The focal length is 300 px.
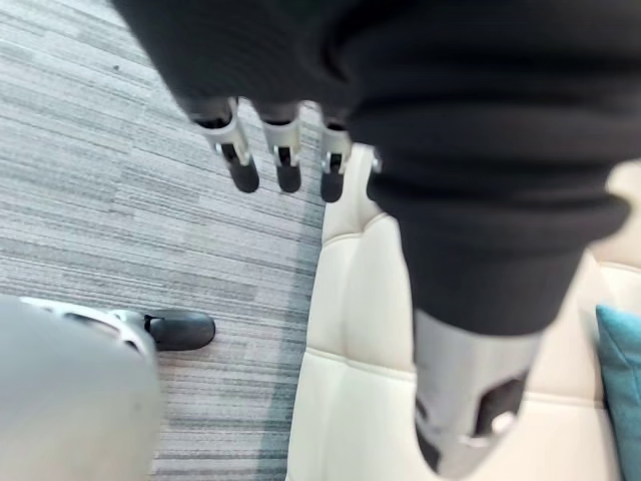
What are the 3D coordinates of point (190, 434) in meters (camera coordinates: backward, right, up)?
(-0.536, -0.243, -0.326)

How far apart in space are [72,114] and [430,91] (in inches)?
29.06

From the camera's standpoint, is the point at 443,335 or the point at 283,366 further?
the point at 283,366

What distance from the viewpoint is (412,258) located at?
0.06 metres

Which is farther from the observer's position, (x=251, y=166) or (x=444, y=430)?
(x=251, y=166)

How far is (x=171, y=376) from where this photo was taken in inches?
21.39

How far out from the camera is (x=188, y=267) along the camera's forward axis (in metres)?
0.58

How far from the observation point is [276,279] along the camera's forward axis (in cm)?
63.8

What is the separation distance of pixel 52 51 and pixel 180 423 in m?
0.73

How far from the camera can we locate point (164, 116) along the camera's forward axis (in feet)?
2.01

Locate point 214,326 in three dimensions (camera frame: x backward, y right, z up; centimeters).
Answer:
(-57.2, -21.5, -14.4)

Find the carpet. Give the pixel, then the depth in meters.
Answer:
(100,151), 0.559 meters

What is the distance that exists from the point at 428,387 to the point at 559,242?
0.05m

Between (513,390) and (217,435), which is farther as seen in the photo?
(217,435)

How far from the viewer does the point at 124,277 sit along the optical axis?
53.5 centimetres

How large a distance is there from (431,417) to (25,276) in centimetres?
65.0

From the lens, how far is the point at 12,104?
1.729 feet

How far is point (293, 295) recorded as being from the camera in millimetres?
645
